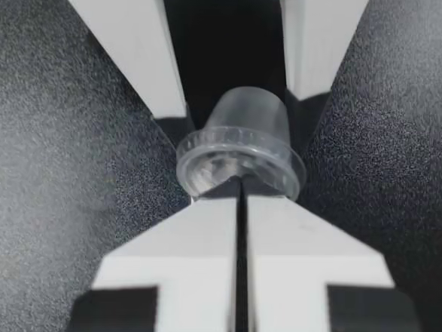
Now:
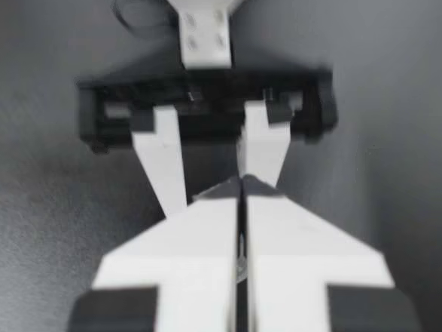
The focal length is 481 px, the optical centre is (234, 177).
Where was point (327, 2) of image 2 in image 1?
out of view
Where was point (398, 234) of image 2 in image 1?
out of view
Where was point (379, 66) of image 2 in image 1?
out of view
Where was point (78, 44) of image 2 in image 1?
out of view
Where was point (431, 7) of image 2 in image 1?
out of view
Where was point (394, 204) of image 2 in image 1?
out of view
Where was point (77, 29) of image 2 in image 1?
out of view
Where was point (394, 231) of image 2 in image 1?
out of view
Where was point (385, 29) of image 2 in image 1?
out of view
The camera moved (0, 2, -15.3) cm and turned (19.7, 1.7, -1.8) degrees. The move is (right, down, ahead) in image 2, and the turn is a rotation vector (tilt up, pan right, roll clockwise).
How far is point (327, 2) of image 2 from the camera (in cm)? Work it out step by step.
Same point in image 1: out of view, so can't triangulate
Depth ≈ 43.8 cm
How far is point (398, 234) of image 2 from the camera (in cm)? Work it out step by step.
Same point in image 1: out of view, so can't triangulate
Depth ≈ 33.2 cm
